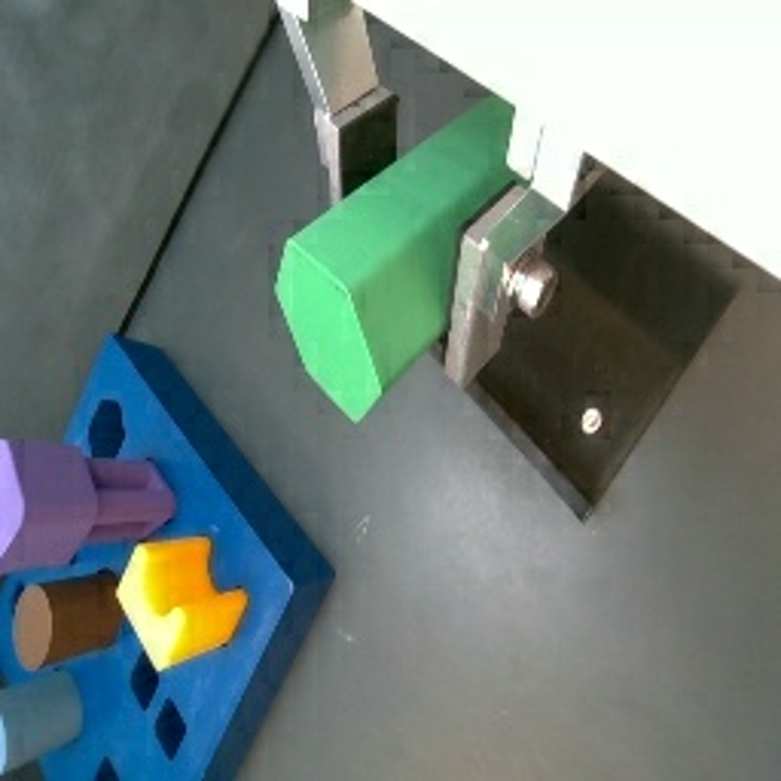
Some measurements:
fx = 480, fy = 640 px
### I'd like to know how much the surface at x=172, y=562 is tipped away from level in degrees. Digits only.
89

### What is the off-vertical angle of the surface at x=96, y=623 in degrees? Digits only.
2

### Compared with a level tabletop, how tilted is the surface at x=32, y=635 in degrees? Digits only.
1

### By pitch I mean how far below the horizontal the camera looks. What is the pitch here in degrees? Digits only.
65

